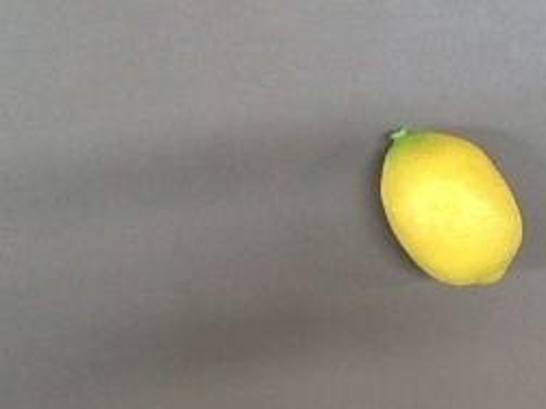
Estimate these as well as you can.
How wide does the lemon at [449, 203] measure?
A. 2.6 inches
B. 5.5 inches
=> A
